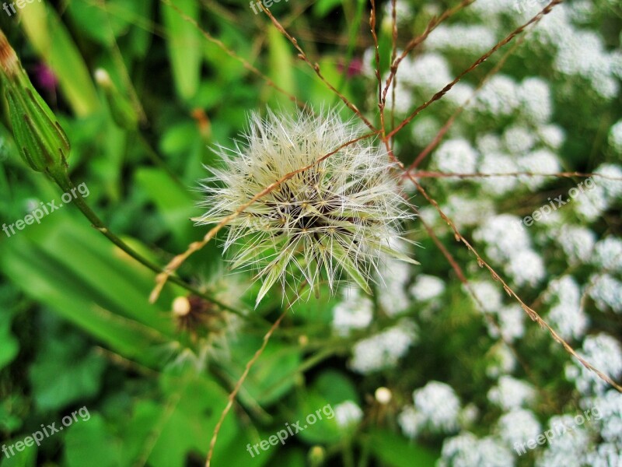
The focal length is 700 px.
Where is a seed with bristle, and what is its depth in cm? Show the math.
Position in the image: (307, 202)
Endpoints: (209, 168), (417, 263)
Size in pixels = √((417 − 209)² + (263 − 168)²) = 229 px
Physical size ≈ 4.1 cm
Distance from the camera = focal length × physical size ÷ size in pixels = 700 × 4.1 ÷ 229 = 12.5 cm
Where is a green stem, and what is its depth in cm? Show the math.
Position in the image: (124, 246)
Endpoints: (48, 173), (247, 317)
Size in pixels = √((247 − 48)² + (317 − 173)²) = 246 px
Physical size ≈ 4.2 cm
Distance from the camera = focal length × physical size ÷ size in pixels = 700 × 4.2 ÷ 246 = 12.0 cm
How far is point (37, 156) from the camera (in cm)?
11.7
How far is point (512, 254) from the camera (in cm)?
17.9
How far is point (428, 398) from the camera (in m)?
0.170
